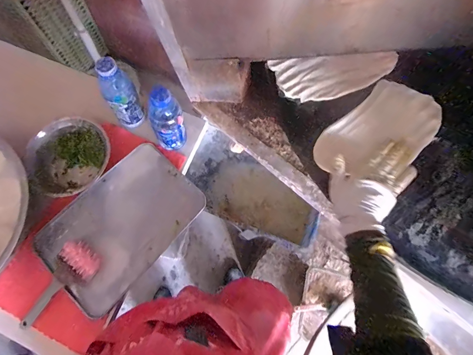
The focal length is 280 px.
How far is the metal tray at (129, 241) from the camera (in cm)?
64.0
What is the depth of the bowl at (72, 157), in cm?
66.8
